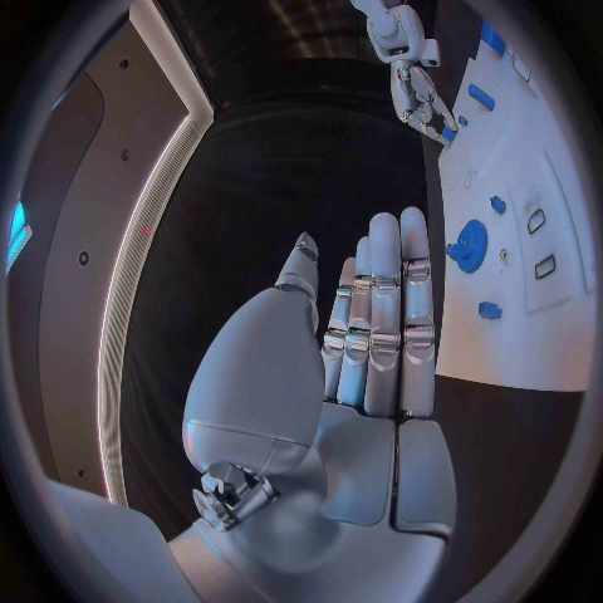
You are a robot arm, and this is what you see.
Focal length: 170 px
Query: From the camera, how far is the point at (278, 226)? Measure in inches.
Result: 26.7 inches
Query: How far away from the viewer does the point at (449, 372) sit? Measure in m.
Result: 0.209 metres
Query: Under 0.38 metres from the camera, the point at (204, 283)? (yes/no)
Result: no
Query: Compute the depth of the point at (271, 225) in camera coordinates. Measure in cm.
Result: 68.9 centimetres
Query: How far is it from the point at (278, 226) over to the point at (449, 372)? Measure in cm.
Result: 67.4 centimetres
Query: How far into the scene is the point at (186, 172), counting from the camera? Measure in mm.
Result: 1008 millimetres
